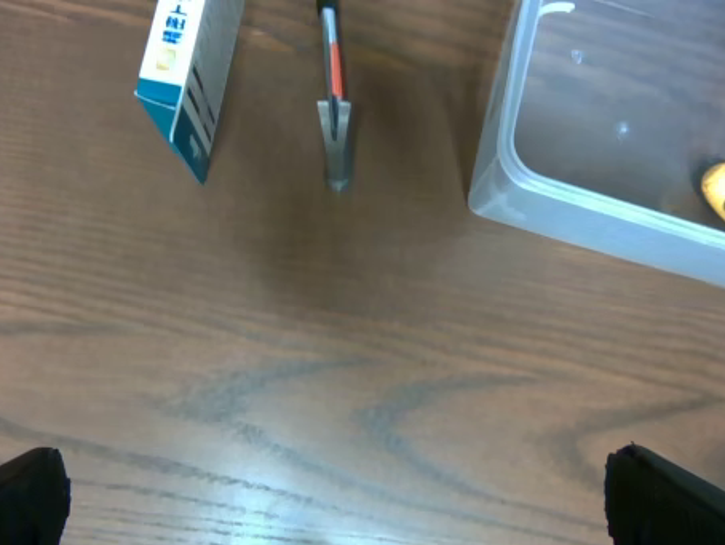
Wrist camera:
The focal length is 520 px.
Operator: How far left/right, up/down and in/out from the fingertips is the blue-and-white box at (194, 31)? Give it in centimetres.
Robot: 7.3 cm to the left, then 7.4 cm up, then 19.6 cm forward
Operator: How far left/right, up/down and in/out from the fingertips is the container at (652, 87)? Give it in centimetres.
Robot: 19.3 cm to the right, then 4.3 cm up, then 28.4 cm forward
